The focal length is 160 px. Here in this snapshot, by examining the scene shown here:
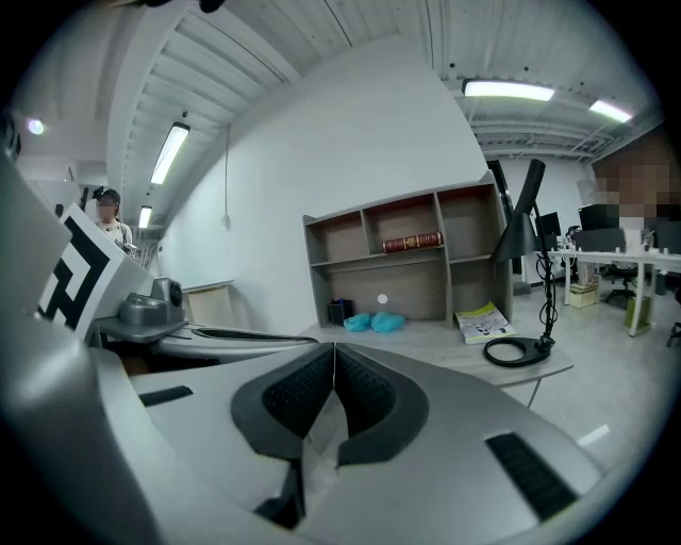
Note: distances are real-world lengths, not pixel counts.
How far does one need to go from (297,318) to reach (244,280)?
62.2cm

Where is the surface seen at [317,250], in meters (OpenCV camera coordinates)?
(-0.120, -0.098, 0.857)

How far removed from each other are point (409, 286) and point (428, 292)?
9.3 cm

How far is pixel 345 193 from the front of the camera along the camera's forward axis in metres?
0.830

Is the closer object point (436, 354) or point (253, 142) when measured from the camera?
point (436, 354)

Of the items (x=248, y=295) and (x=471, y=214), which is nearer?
(x=471, y=214)

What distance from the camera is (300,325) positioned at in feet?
3.401

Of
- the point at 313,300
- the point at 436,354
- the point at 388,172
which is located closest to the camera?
the point at 436,354

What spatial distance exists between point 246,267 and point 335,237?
85.7 centimetres

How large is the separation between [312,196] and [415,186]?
1.909ft

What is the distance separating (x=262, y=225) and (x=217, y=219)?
789mm

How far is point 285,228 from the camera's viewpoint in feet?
3.345

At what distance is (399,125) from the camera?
2.174ft

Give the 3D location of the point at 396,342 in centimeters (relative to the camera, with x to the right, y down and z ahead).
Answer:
(21.1, 27.5, 55.2)

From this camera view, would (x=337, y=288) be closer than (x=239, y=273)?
Yes

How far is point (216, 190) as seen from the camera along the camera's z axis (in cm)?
142.0

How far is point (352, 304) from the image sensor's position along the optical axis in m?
0.858

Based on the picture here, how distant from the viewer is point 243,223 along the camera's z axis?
47.95 inches

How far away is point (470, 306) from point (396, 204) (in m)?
0.571

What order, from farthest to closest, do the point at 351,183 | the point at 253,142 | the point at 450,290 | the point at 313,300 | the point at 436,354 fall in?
the point at 253,142 > the point at 313,300 > the point at 351,183 > the point at 450,290 > the point at 436,354

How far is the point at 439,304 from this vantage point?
66.6 centimetres

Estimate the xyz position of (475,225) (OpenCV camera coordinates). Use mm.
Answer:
(593, -191, 570)

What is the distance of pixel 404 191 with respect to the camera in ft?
2.297
